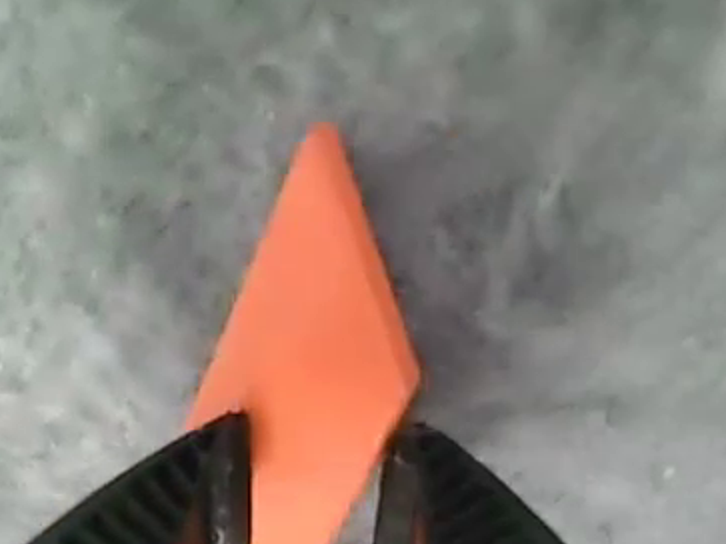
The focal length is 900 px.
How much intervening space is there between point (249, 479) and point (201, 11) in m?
0.063

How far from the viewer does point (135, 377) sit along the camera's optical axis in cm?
13.3

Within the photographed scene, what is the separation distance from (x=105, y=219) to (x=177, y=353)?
22mm

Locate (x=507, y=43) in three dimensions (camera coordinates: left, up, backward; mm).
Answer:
(-17, 27, -110)

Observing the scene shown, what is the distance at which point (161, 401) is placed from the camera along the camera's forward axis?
0.133m

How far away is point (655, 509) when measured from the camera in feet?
0.393

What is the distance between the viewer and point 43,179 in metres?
0.129

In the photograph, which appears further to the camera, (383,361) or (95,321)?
(95,321)

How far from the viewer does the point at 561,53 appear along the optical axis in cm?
10.9

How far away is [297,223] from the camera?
0.381ft

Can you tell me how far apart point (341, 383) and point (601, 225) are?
0.038 metres

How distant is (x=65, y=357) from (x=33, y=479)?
0.023 m

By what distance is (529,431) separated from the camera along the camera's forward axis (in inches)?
4.77

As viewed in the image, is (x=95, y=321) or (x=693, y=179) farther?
(x=95, y=321)

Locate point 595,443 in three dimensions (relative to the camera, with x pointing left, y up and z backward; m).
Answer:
(-0.030, -0.022, -0.119)

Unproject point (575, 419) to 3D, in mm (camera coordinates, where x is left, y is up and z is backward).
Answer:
(-28, -19, -119)

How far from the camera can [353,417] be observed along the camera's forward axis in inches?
4.54

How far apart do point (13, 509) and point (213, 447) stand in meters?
0.050

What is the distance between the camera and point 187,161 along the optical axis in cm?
12.3

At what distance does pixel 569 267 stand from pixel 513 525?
1.29 inches

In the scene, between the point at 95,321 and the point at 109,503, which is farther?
the point at 95,321
